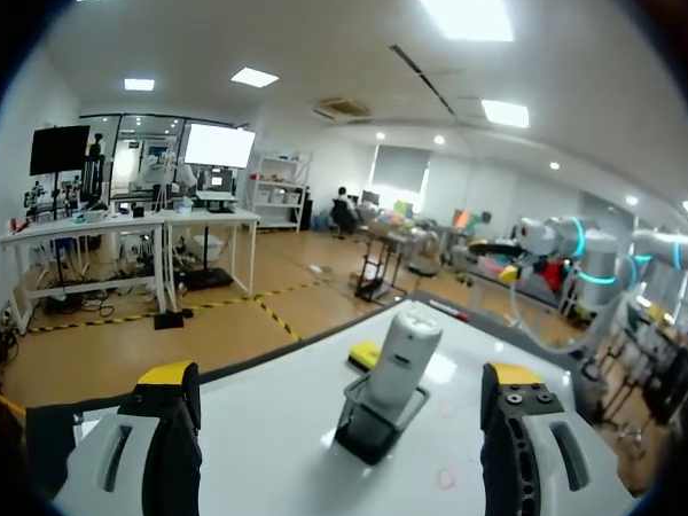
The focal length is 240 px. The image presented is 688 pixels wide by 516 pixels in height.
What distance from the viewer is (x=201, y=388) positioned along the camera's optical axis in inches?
10.79

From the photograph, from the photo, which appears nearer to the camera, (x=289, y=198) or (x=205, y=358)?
(x=205, y=358)

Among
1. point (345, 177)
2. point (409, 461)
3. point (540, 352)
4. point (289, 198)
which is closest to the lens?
point (409, 461)

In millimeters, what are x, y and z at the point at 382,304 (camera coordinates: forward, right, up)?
(2488, 401, -485)

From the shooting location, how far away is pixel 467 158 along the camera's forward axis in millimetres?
4034

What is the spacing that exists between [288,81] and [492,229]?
167.27 inches

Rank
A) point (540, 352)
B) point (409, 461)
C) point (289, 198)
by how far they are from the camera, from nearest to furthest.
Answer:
point (409, 461) < point (540, 352) < point (289, 198)

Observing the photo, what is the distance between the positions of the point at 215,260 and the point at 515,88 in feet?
13.113

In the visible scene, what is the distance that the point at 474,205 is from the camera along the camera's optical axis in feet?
13.307

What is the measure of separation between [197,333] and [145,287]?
2.961ft

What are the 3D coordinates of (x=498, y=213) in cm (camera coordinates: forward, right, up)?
(376.6, 282.5, 82.0)

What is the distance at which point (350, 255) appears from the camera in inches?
162.02

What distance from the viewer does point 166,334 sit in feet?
4.227

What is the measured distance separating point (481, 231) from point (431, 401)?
14.426ft

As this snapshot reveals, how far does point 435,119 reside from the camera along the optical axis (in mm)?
3449

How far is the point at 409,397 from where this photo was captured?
0.689 ft

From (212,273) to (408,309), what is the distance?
2167 mm

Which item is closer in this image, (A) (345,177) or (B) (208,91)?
(B) (208,91)

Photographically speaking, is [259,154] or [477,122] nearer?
[477,122]

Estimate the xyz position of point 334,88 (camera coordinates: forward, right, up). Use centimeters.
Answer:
(301.7, -14.6, 254.9)

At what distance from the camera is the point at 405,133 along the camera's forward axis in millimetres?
4283

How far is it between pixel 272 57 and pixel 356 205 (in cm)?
373.4

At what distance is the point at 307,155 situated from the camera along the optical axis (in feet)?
16.240
